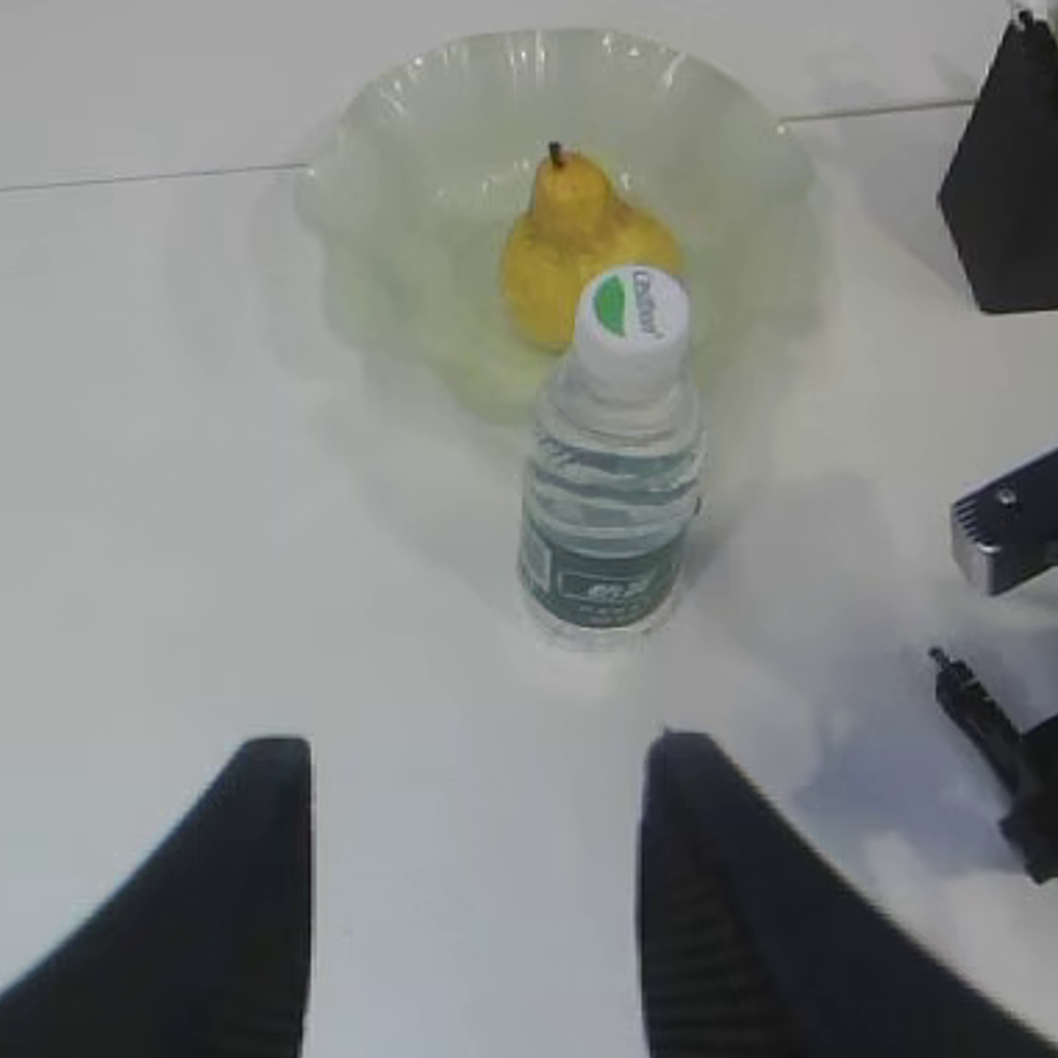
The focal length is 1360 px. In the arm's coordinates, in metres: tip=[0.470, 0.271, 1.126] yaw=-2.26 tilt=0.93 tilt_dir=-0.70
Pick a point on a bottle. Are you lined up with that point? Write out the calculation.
Bottle: pixel (612, 479)
Going straight down, the gripper lands: below the image
Offset right in the image ~ 0.049 m
Offset up in the image ~ 0.184 m
Image right, in the arm's axes = (cos(yaw), sin(yaw)) = (cos(-2.26), sin(-2.26)) = (-0.636, -0.772)
Image up, in the arm's axes = (-sin(yaw), cos(yaw)) = (0.772, -0.636)
Move = offset right * image right + offset up * image up = 0.049 * (-0.636, -0.772) + 0.184 * (0.772, -0.636) = (0.111, -0.155) m
New position = tip + move = (0.470, 0.271) + (0.111, -0.155) = (0.581, 0.116) m
Length of the move = sqrt(0.111**2 + (-0.155)**2) = 0.191 m
Lined up (within 0.02 m)? 0.191 >= 0.02, so no
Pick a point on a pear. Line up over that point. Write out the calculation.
Pear: pixel (565, 242)
Going straight down, the gripper lands: below the image
Offset right in the image ~ 0.044 m
Offset up in the image ~ 0.328 m
Image right, in the arm's axes = (cos(yaw), sin(yaw)) = (cos(-2.26), sin(-2.26)) = (-0.636, -0.772)
Image up, in the arm's axes = (-sin(yaw), cos(yaw)) = (0.772, -0.636)
Move = offset right * image right + offset up * image up = 0.044 * (-0.636, -0.772) + 0.328 * (0.772, -0.636) = (0.225, -0.243) m
New position = tip + move = (0.470, 0.271) + (0.225, -0.243) = (0.695, 0.028) m
Length of the move = sqrt(0.225**2 + (-0.243)**2) = 0.331 m
Already lined up (within 0.02 m)? 0.331 >= 0.02, so no
